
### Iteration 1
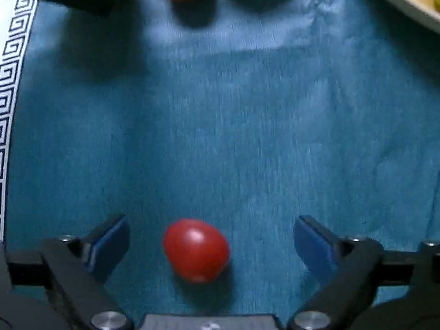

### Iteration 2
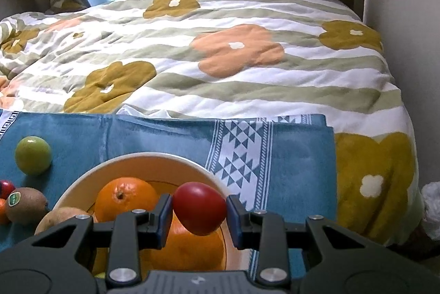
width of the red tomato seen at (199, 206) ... 26 mm
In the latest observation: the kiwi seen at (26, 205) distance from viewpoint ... 249 mm
